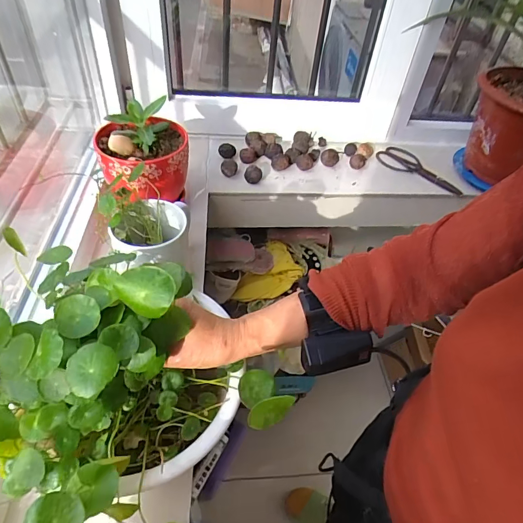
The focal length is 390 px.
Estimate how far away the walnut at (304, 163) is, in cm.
83.7
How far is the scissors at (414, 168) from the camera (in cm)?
85.7
